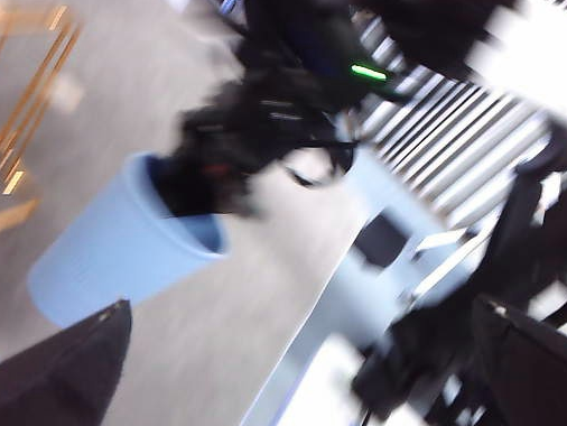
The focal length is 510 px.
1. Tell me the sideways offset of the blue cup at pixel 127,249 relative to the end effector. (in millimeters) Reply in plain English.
115mm left to line up with the blue cup at pixel 127,249.
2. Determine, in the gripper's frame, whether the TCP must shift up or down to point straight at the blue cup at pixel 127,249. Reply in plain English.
To aim directly at the blue cup at pixel 127,249, the end effector must shift, in its own frame, down.
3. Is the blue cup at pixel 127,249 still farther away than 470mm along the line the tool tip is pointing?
nope
